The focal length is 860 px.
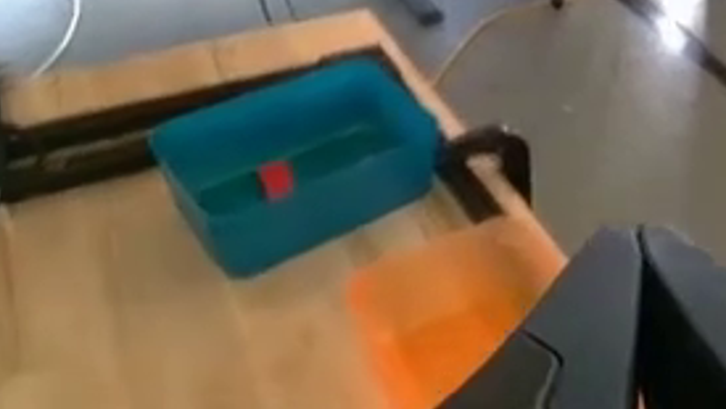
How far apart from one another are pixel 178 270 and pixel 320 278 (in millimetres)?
100

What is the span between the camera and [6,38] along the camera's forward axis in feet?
8.740

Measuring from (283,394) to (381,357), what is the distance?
6.2cm

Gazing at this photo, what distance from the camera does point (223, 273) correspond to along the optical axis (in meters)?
0.651

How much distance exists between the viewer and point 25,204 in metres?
0.728

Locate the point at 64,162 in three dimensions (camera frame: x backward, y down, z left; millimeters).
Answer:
(-743, -37, 227)

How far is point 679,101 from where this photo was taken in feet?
7.386

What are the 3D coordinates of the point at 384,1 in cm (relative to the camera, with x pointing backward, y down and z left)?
(-276.2, -65.4, -7.2)

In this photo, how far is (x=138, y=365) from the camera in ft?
1.957

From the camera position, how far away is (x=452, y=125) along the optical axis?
72.7cm

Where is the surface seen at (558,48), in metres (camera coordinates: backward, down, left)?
(-2.500, -0.467, -0.584)

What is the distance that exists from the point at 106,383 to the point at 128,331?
4.1 cm

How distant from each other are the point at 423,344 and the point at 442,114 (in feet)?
0.797

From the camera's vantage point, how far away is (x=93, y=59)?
2550 mm

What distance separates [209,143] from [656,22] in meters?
2.224

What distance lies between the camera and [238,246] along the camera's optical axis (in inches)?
24.69

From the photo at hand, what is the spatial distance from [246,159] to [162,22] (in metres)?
2.100

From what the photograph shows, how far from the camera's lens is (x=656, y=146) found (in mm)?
2106
